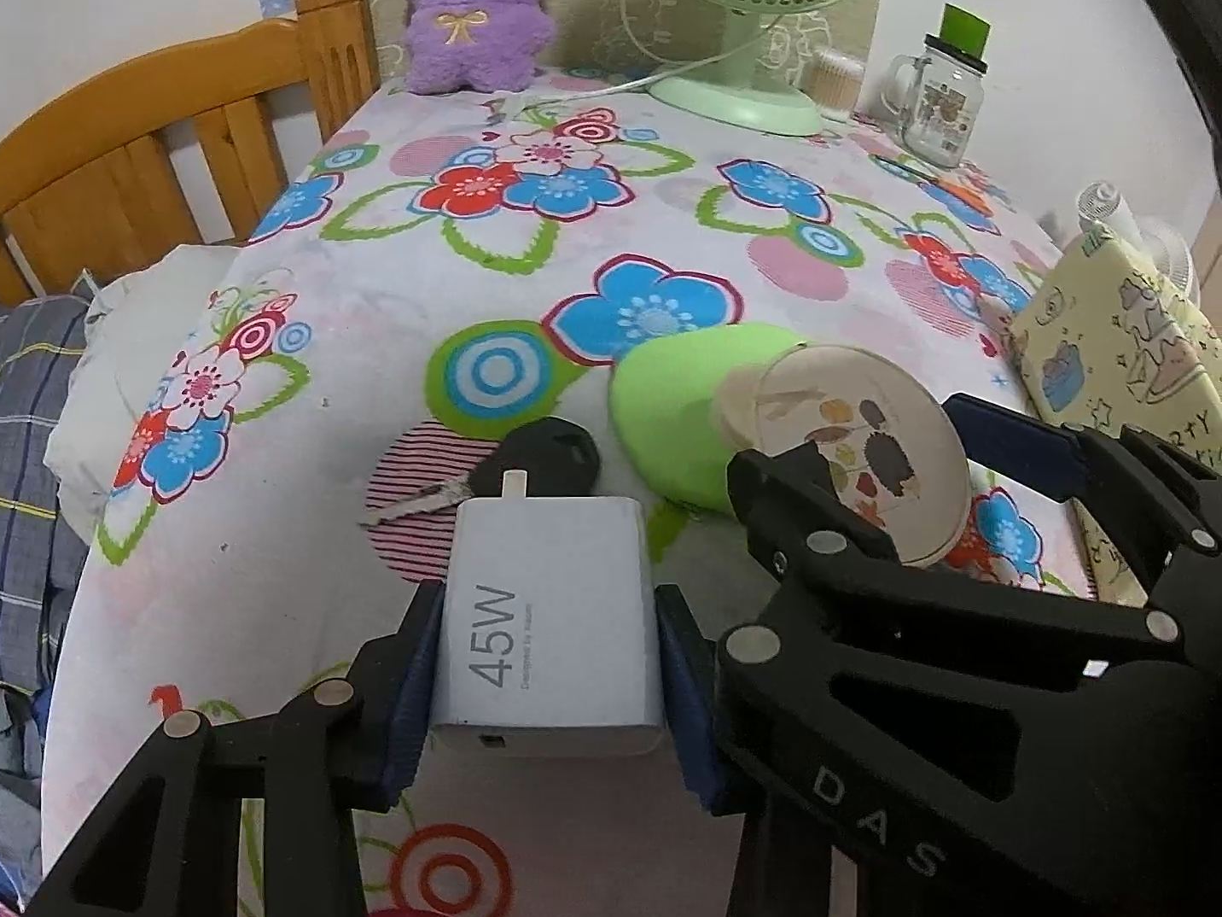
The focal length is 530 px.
Input: If the camera were centred on the lid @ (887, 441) and should pan to centre the white charger block @ (550, 627), which pan direction would be an error, left or right?
Output: right
Input: Would sliding the white charger block @ (550, 627) a little leftward in the image bring it nearer to the lid?
Output: no
Input: Scanning the photo from top to bottom, which of the white charger block @ (550, 627) or the lid would you reach last?
Output: the white charger block
